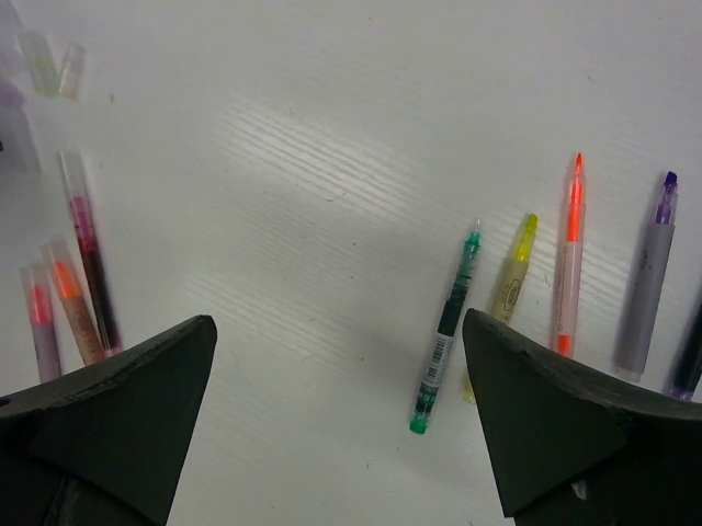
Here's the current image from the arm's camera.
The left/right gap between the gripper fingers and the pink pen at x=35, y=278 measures 0.208 m left.
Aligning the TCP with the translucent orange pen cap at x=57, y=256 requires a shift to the left.
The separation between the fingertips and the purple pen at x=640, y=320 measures 0.163 m.
